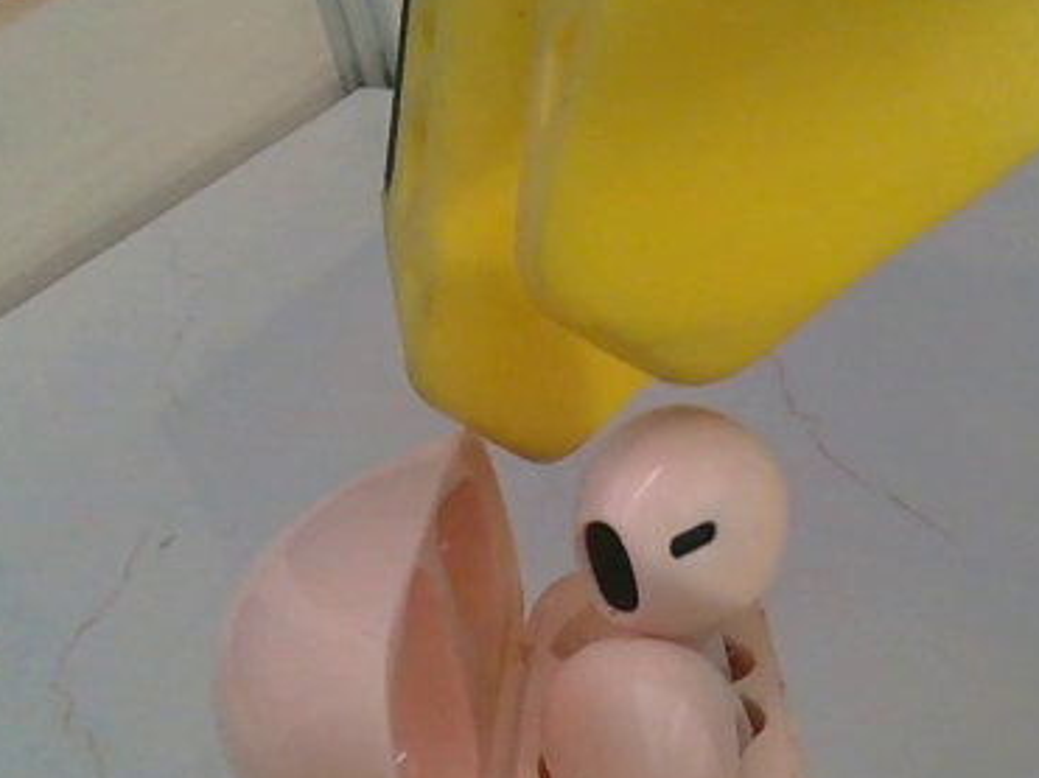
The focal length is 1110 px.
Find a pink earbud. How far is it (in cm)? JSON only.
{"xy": [642, 717], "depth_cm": 6.6}
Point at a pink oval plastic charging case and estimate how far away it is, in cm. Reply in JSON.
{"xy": [382, 667], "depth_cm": 6.1}
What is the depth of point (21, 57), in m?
0.58
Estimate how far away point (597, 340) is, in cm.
6.6
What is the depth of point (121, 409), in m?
0.47
